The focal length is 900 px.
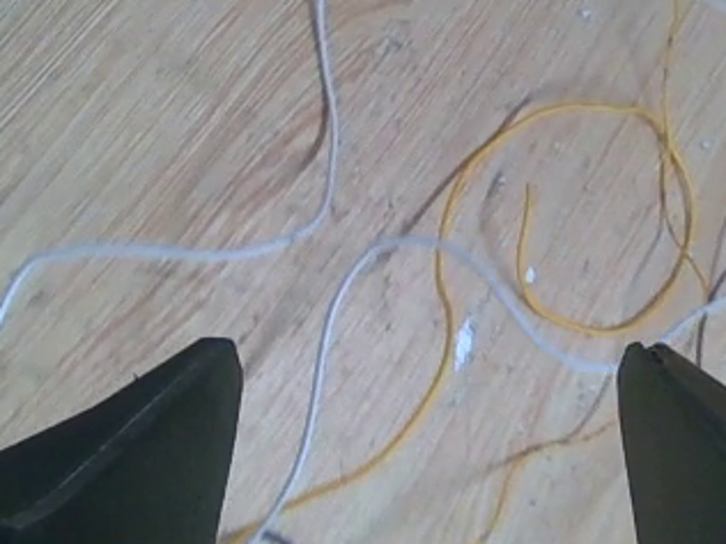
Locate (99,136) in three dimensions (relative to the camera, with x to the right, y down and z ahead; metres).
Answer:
(-0.062, -0.032, 0.216)

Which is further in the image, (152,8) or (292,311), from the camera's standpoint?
(292,311)

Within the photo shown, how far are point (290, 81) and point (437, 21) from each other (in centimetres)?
5.5

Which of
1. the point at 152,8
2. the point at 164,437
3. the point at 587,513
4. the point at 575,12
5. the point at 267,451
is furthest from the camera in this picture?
the point at 587,513

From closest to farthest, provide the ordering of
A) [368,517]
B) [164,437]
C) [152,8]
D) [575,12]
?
[164,437] → [152,8] → [368,517] → [575,12]

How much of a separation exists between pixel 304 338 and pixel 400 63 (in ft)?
0.279

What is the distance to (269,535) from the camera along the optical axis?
0.251 m

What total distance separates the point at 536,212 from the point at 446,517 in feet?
0.342

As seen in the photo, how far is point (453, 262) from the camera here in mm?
280

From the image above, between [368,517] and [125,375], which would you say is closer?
[125,375]

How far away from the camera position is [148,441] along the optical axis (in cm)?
10.4

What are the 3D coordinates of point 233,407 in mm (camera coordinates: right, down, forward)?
(-21, 22, 146)

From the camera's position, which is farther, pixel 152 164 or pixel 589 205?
pixel 589 205

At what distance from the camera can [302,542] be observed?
25.7cm

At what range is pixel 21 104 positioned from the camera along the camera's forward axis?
0.675 ft

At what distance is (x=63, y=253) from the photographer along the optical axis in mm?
214

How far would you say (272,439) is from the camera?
0.249m

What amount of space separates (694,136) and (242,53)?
0.194 m

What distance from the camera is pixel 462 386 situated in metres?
0.287

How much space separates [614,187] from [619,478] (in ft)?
0.361

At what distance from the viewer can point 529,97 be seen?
293 millimetres

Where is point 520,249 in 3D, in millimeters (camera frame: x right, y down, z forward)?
(50, -7, 284)

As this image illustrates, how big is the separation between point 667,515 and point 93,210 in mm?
153
